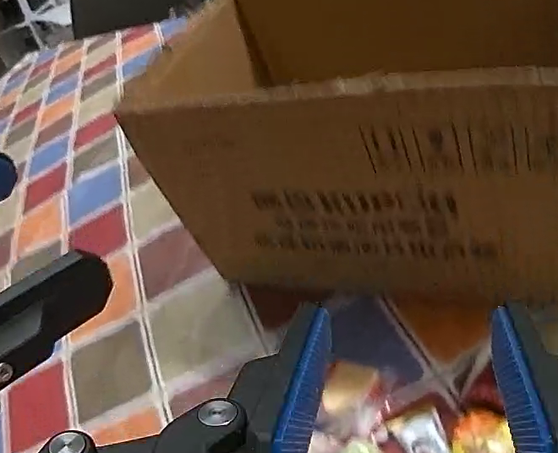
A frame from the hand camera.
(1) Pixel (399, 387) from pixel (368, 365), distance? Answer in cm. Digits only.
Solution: 2.3
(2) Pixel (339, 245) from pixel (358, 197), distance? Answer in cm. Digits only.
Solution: 4.3
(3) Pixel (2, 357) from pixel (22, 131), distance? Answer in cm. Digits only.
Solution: 75.0
